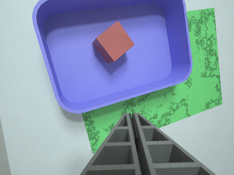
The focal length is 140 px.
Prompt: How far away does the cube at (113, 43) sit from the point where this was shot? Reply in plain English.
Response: Around 24.4 cm.

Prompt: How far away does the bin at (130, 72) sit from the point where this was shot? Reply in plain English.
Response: Around 31.1 cm.

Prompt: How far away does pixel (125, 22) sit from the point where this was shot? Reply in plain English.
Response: Around 29.6 cm.

